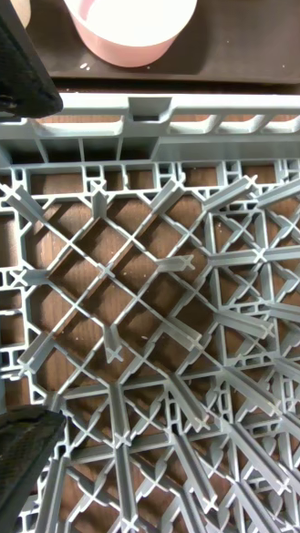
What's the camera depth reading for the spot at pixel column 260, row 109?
20.3 cm
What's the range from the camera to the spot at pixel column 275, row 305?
28.5 cm
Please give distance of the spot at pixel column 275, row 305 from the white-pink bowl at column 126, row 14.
32.0 cm
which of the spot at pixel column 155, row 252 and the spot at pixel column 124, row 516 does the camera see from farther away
The spot at pixel column 155, row 252
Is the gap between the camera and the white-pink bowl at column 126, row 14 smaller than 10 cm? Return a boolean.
False
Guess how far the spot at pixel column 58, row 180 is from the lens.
27.0 cm
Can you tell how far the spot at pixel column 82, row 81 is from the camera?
27.6 cm
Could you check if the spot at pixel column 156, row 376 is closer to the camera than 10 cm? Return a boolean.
False
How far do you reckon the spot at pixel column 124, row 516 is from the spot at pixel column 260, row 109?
28.5 cm
